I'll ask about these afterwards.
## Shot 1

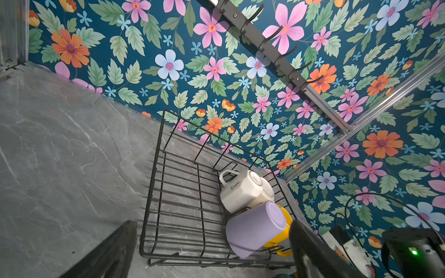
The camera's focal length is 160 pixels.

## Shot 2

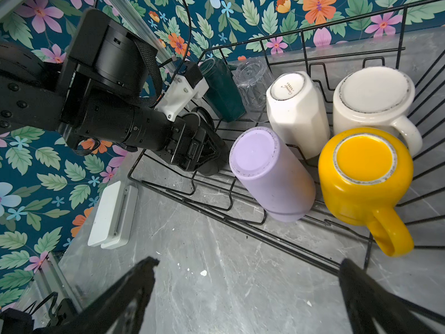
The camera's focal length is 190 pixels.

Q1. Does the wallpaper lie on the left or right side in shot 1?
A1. right

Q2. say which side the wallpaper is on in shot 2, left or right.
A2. left

